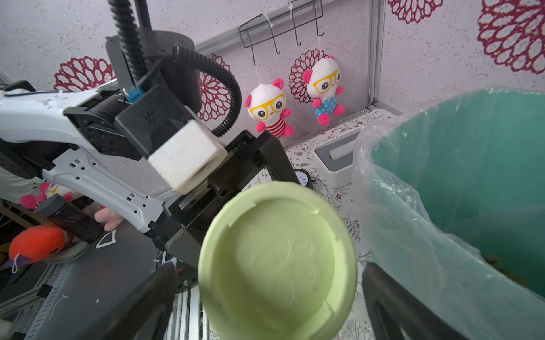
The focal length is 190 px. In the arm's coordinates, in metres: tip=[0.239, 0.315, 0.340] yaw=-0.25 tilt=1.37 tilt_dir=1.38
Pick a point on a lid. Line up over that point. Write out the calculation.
Lid: pixel (277, 265)
Spot straight below the gripper: (271, 274)
Error right in the picture ≈ 0.005 m
Error up in the picture ≈ 0.000 m
Picture right, in the arm's axes = (cos(yaw), sin(yaw)) = (cos(-0.25), sin(-0.25)) = (0.969, -0.247)
Picture up, in the arm's axes = (-sin(yaw), cos(yaw)) = (0.247, 0.969)
Move = error right × picture right + error up × picture up = 0.005 × (0.969, -0.247) + 0.000 × (0.247, 0.969) = (0.005, -0.001) m
Target = tip + move = (0.239, 0.315) + (0.005, -0.001) = (0.244, 0.314) m
Length of the move = √(0.005² + (-0.001)²) = 0.005 m
Lined up before moving (within 0.02 m)? 0.005 < 0.02, so yes
